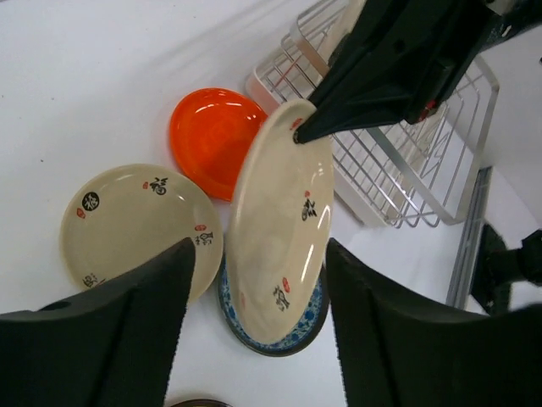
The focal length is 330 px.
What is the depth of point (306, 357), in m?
0.39
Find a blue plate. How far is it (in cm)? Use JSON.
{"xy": [307, 328], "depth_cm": 39.0}
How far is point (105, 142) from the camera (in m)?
0.34
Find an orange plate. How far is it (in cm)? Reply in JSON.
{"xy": [215, 123], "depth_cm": 40.9}
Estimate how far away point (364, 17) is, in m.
0.20
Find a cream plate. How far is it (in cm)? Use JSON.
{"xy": [277, 235], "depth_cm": 22.5}
